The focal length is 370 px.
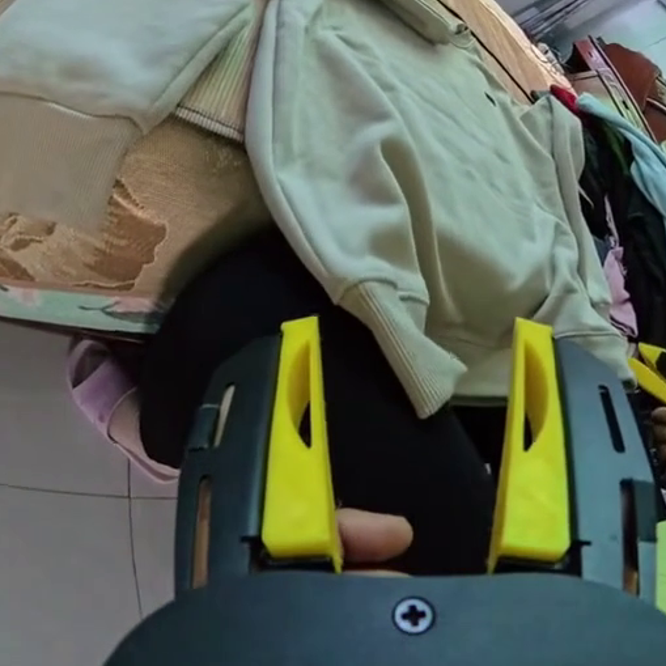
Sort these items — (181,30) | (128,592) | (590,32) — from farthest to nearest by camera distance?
(590,32)
(128,592)
(181,30)

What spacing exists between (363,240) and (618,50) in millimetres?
2989

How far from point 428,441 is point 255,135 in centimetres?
23.0

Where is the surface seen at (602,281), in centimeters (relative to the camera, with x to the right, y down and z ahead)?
(51.9, -10.1, 58.6)

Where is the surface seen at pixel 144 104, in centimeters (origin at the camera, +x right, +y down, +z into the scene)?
(-12.3, -13.6, 19.0)

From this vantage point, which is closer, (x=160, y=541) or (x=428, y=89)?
(x=428, y=89)

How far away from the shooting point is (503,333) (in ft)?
1.49

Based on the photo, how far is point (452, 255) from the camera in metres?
0.36

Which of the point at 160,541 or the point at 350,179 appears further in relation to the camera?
the point at 160,541

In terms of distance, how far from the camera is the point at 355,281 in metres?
0.21

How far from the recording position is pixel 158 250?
0.28m

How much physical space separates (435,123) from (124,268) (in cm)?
38.4

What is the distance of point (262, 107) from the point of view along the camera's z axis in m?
0.24

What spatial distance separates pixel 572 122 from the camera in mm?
617

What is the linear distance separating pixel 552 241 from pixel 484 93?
0.34 meters

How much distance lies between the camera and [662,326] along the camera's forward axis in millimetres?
712

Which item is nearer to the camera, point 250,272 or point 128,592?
point 250,272

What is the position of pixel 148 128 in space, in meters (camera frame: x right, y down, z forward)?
(-0.123, -0.126, 0.202)

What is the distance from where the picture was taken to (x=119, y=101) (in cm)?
18.1

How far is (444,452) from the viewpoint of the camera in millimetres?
199

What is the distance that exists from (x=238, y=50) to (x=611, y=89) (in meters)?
2.42

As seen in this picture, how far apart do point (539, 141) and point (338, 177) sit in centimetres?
61.6

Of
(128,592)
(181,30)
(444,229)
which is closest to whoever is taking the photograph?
(181,30)
